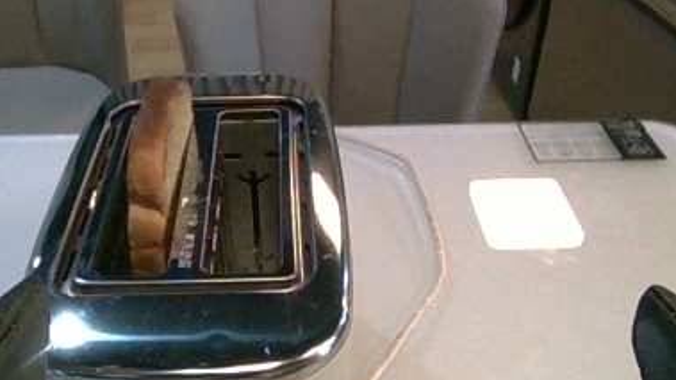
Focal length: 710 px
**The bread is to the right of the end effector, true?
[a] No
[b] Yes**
a

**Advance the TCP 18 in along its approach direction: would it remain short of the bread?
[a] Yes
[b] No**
b

